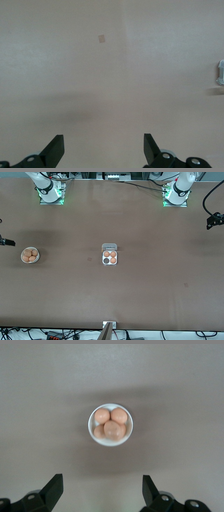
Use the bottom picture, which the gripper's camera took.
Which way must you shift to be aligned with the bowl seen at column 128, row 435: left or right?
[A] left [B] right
B
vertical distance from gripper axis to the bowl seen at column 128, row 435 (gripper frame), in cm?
up 1.6 centimetres
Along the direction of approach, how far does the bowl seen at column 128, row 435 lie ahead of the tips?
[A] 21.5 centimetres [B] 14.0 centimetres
A
